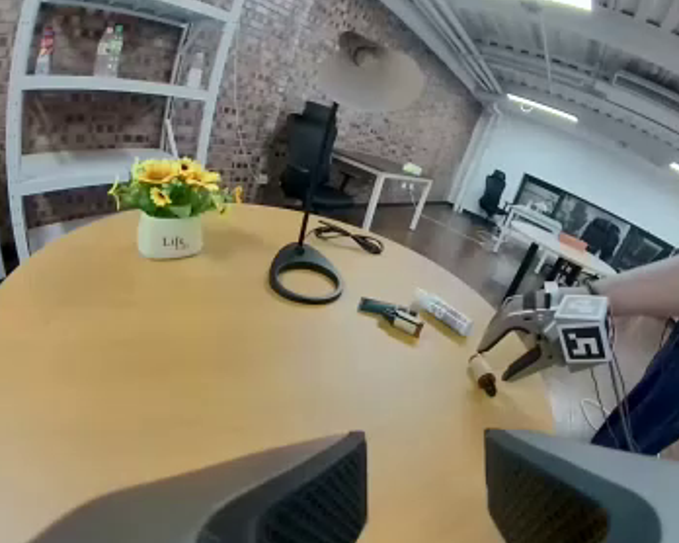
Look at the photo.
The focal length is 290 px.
> Using depth, how far is pixel x=644, y=364 from pixel x=430, y=145?
About 14.7 feet, straight-line.
> Which has the larger depth value, pixel x=465, y=63 or pixel x=432, y=202?
Pixel x=432, y=202.
> What's the camera depth reading for pixel x=430, y=145?
About 15.1 feet.
